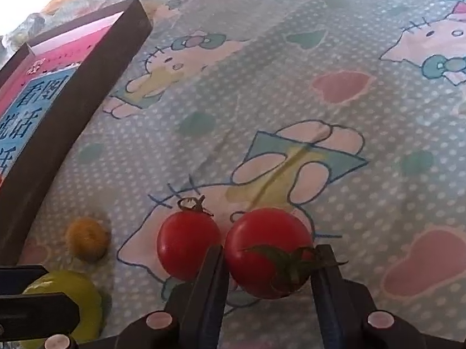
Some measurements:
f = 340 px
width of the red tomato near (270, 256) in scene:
3cm
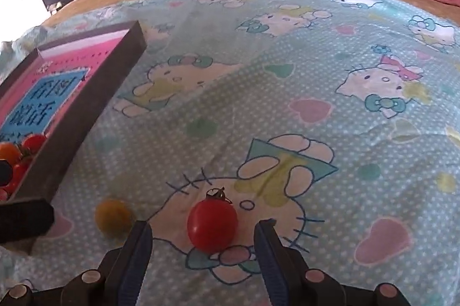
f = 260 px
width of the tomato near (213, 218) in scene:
3cm
